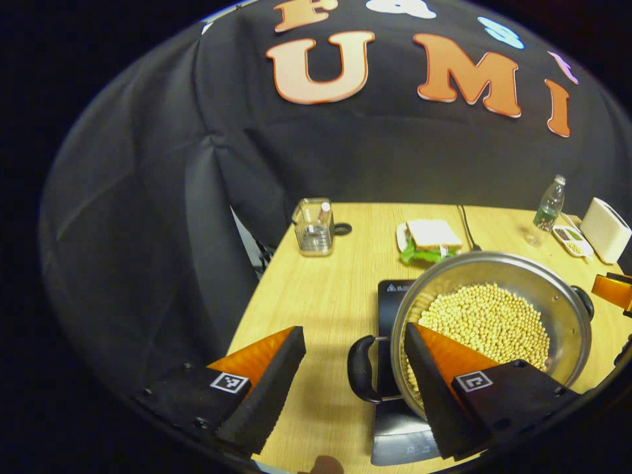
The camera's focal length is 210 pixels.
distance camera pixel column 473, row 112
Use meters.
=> Depth: 0.379 meters.
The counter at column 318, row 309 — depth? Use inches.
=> The camera is 13.8 inches from the counter at column 318, row 309.
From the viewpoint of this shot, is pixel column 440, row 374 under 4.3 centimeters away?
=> No
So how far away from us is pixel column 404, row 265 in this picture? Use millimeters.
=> Pixel column 404, row 265 sits about 417 millimeters away.
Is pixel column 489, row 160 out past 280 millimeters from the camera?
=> Yes
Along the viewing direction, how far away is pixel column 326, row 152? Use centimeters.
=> The depth is 60.4 centimeters.
